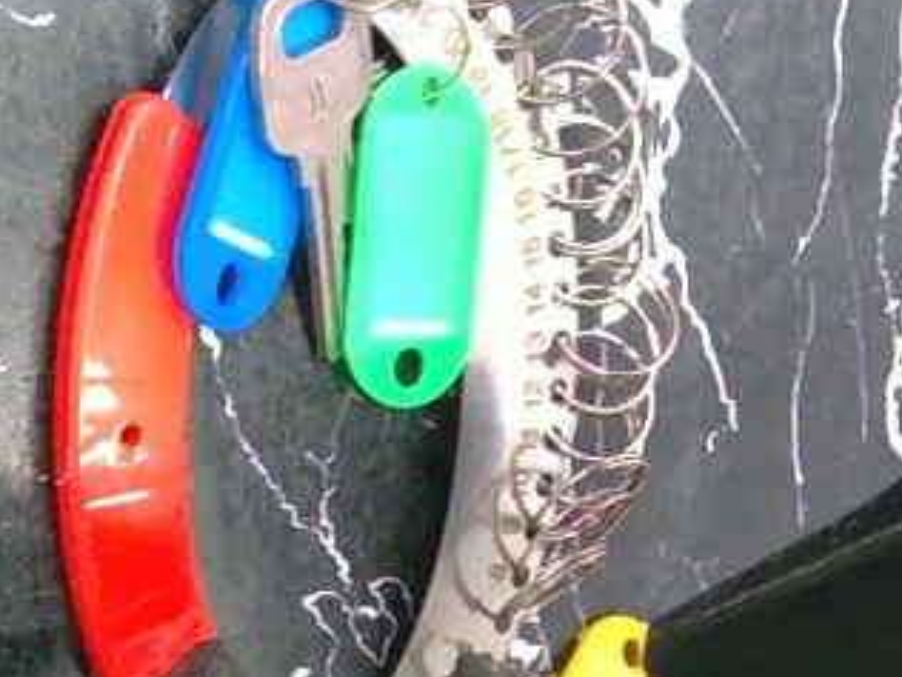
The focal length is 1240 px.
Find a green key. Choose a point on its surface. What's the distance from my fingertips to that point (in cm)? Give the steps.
Where the fingertips would meet: at (334, 670), depth ≈ 14.9 cm
Green key: at (423, 147), depth ≈ 17.3 cm
Ahead = object depth - fingertip depth = 17.3 - 14.9 = 2.4 cm
Right of the fingertips ≈ 1.2 cm
Down from the fingertips ≈ -7.0 cm
Total distance = √(ahead² + right² + down²) = √(2.4² + 1.2² + (-7.0)²) = 7.5 cm
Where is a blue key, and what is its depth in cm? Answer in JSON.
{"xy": [238, 232], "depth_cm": 15.7}
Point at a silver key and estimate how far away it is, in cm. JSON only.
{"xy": [312, 84], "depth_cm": 16.0}
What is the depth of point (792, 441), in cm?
26.9
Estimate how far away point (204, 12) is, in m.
0.16
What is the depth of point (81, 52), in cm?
14.8
